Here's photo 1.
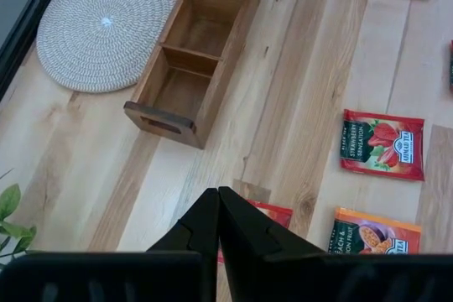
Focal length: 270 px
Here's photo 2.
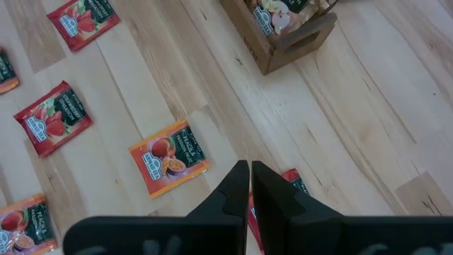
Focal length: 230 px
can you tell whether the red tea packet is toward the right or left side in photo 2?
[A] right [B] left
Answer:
B
